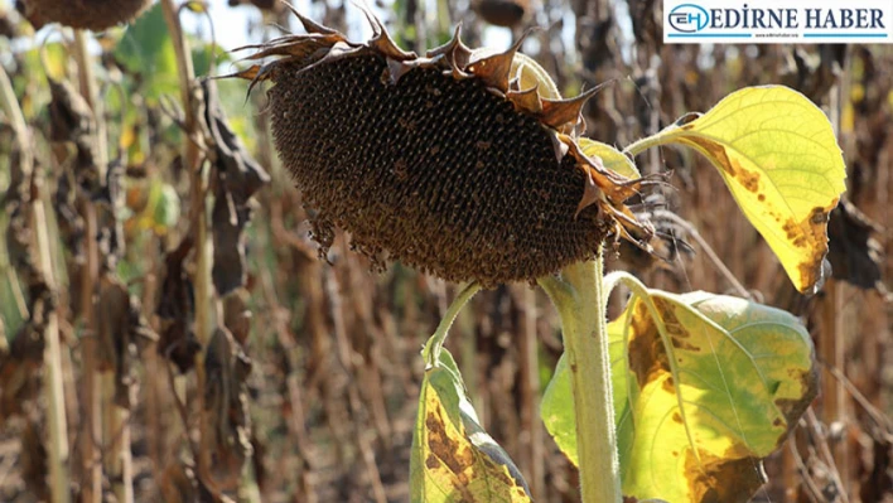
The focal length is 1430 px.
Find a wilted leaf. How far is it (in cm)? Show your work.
Location: (772, 169)
Endpoints: (727, 96), (822, 277)
Apparent span = √((822 − 727)² + (277 − 96)²) = 204 px
True span ≈ 9.5 cm
Distance from the camera = focal length × true span ÷ apparent span = 1430 × 9.5 ÷ 204 = 66.6 cm
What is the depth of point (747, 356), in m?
0.713
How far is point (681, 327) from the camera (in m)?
0.715
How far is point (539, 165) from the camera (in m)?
0.587
